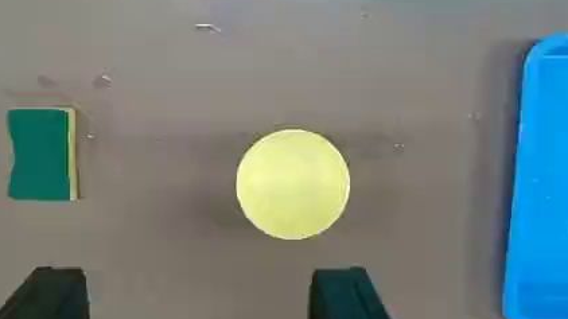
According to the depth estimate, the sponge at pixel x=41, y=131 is 58.7 centimetres from the camera.
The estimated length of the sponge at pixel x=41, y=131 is 10.7 centimetres.
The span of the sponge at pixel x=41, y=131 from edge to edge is 7.0 centimetres.
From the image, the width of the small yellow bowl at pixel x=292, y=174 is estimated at 11.7 centimetres.
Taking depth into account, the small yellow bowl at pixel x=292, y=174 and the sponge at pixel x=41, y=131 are 28.6 centimetres apart.
